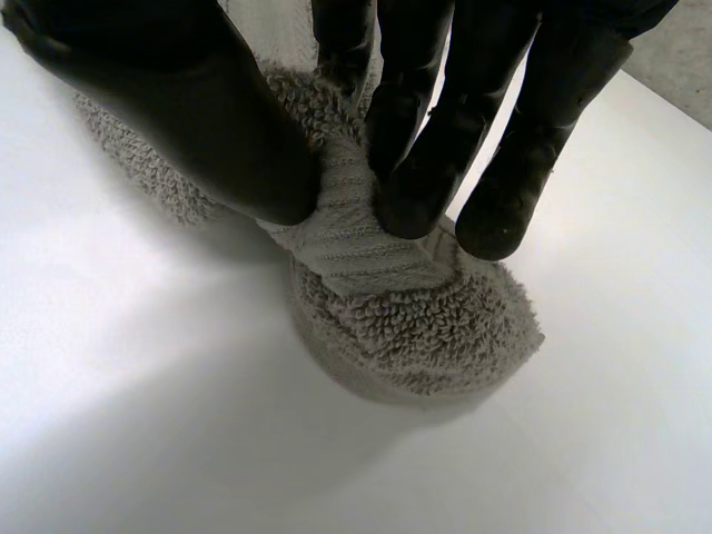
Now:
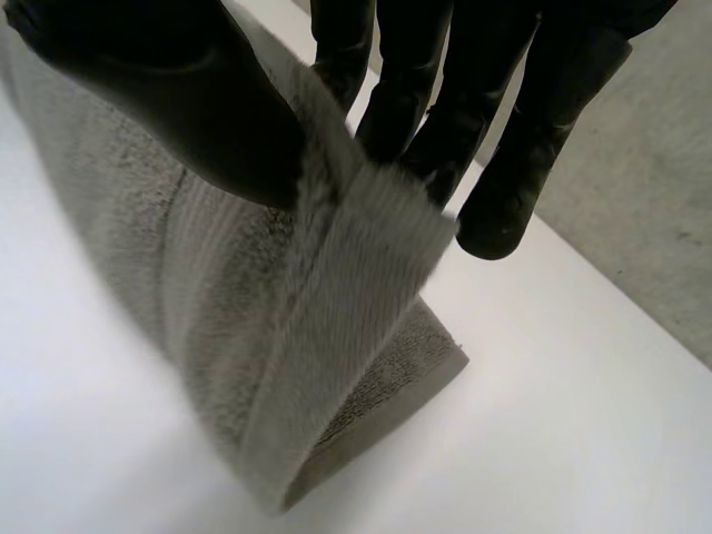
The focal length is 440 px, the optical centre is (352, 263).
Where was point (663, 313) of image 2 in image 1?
out of view
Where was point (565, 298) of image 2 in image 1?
out of view
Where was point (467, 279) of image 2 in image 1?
[657, 219]
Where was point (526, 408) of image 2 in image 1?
out of view
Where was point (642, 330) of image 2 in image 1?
out of view
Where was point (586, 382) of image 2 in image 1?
out of view
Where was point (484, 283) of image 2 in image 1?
[679, 223]
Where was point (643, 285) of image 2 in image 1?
out of view
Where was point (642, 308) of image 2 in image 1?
out of view
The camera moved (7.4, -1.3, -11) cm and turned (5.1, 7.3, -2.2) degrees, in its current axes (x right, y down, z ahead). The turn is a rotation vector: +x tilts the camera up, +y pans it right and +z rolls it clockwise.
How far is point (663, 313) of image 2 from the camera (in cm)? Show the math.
Match in image 1: out of view, so can't triangulate
Estimated depth: about 60.0 cm
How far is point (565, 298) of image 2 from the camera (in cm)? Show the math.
Match in image 1: out of view, so can't triangulate
Estimated depth: about 55.3 cm
